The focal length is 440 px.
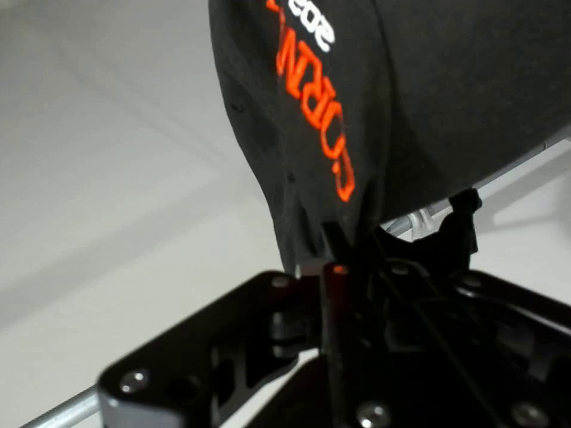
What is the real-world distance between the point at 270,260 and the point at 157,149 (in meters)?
0.33

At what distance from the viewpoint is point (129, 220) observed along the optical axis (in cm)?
75.9

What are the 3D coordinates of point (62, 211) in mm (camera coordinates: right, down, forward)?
(-401, -4, 769)

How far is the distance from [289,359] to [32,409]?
2.110 ft

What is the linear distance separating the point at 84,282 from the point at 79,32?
2.212 ft

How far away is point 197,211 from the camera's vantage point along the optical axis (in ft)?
2.52

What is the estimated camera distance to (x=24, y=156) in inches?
32.90

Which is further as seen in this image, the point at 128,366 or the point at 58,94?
the point at 58,94

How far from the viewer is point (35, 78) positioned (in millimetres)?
958

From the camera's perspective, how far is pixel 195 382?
0.282 ft

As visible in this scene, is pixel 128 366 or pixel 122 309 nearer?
pixel 128 366

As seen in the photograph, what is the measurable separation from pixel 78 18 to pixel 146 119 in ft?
1.38

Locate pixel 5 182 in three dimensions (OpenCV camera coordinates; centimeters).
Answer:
(-52.6, -5.9, 80.1)

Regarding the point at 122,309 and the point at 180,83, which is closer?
the point at 122,309

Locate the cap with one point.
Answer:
[362, 119]

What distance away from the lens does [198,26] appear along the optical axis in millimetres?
1049

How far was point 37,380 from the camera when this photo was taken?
0.62 meters

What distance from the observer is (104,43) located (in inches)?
40.26
